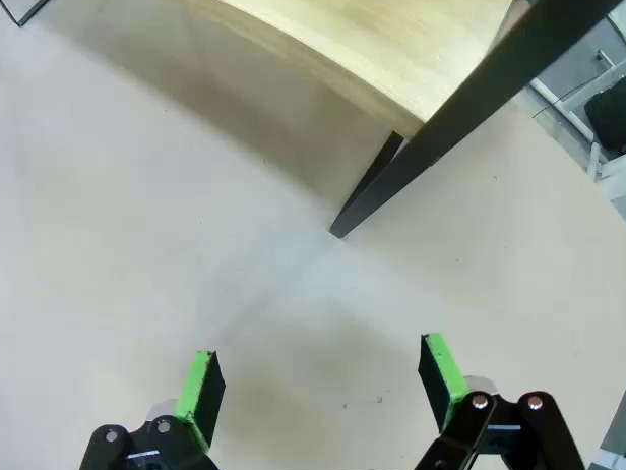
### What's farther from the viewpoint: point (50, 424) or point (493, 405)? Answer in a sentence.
My answer is point (50, 424).

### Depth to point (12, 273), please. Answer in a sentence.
It's roughly 22.4 cm from the lens.

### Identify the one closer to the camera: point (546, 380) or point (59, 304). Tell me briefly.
Closer: point (59, 304)

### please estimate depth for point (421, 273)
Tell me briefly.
Somewhere near 26.8 cm.

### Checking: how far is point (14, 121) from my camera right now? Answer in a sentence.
It's about 24.4 cm away.

